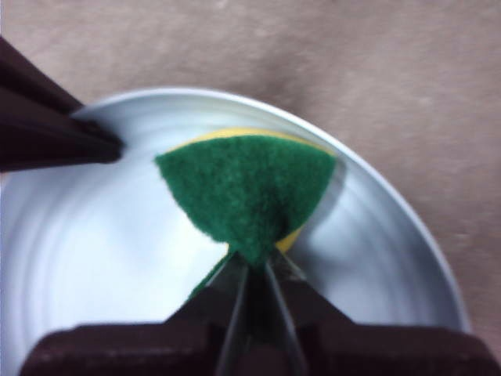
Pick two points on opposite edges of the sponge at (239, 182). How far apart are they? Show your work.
Actual span ≈ 5.7 cm
Endpoints: (173, 148), (307, 217)
Span in pixels = √((307 - 173)² + (217 - 148)²) = 151 px
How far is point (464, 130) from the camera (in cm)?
31.9
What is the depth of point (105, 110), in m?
0.148
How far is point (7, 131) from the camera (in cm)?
11.5
